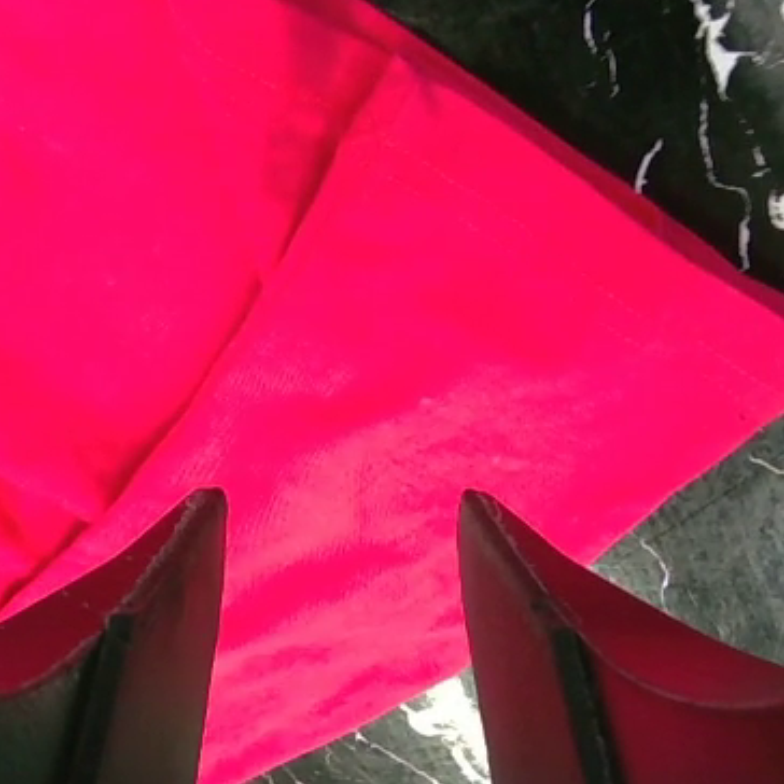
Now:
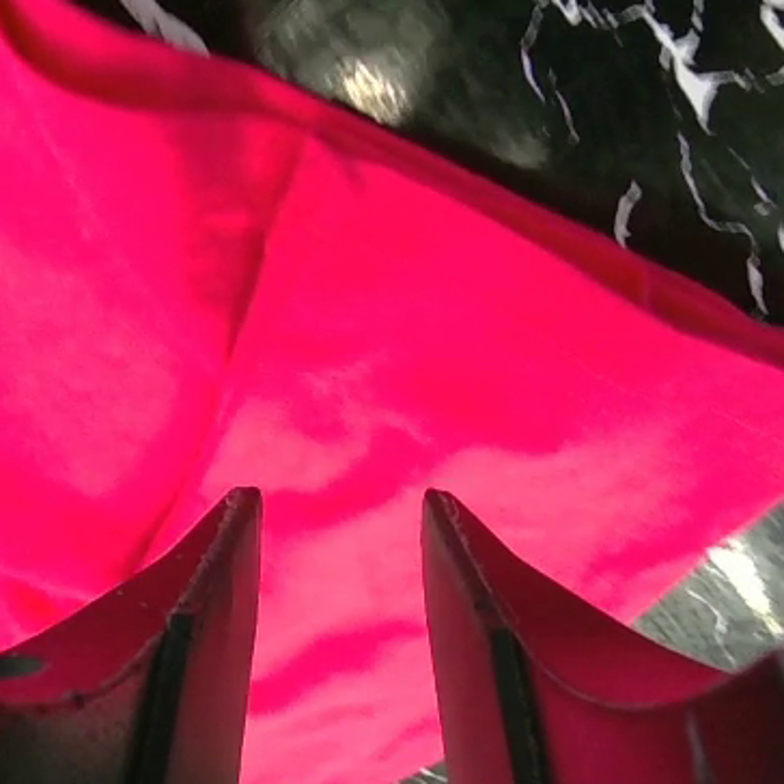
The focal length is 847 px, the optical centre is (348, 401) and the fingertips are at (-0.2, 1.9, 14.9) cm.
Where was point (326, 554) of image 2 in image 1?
[326, 464]
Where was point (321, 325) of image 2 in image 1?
[371, 233]
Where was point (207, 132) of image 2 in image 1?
[313, 35]
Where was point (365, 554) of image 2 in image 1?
[362, 469]
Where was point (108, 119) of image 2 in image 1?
out of view
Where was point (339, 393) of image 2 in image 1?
[372, 303]
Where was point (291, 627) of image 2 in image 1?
[277, 544]
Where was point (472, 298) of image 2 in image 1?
[510, 220]
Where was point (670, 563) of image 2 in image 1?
[635, 504]
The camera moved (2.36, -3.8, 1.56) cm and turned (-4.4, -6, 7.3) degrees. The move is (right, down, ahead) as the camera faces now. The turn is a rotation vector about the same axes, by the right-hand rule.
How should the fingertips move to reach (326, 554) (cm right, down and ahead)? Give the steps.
In image 1: (326, 464)
Lens distortion: small
Corrected for the turn = (326, 464) rotated by (4.4, 6, -7.3) degrees = (419, 396)
Shift in y = 396 - 554 = -158 px
Pixels from centre = 396 - 401 = -5 px
Depth = (focal length * move down - pixels from centre * move ahead) / shift = (847 * (-3.8) - (-5) * 1.56) / (-158) = (-3218.6 - (-7.8)) / (-158) = -3210.8 / (-158) = 20.3 cm
Right of the camera = (x - centre x) * depth / focal length = (326 - 348) * 20.3 / 847 = -0.5 cm
Down from the camera = (y - centre y) * depth / focal length = (554 - 401) * 20.3 / 847 = 3.7 cm
From the fingertips = (right, down, depth) - fingertips = (-0.5, 3.7, 20.3) - (-0.2, 1.9, 14.9) = (-0.3, 1.8, 5.4) cm
Between the fingers? no
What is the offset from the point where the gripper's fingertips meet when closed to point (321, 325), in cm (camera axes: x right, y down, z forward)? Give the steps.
In image 1: (371, 233)
Lens distortion: small
Corrected for the turn = (371, 233) rotated by (4.4, 6, -7.3) degrees = (435, 156)
Shift in y = 156 - 325 = -169 px
Pixels from centre = 156 - 401 = -245 px
Depth = (focal length * move down - pixels from centre * move ahead) / shift = (847 * (-3.8) - (-245) * 1.56) / (-169) = (-3218.6 - (-382.2)) / (-169) = -2836.4 / (-169) = 16.8 cm
Right of the camera = (x - centre x) * depth / focal length = (321 - 348) * 16.8 / 847 = -0.5 cm
Down from the camera = (y - centre y) * depth / focal length = (325 - 401) * 16.8 / 847 = -1.5 cm
From the fingertips = (right, down, depth) - fingertips = (-0.5, -1.5, 16.8) - (-0.2, 1.9, 14.9) = (-0.3, -3.4, 1.9) cm
Between the fingers? no
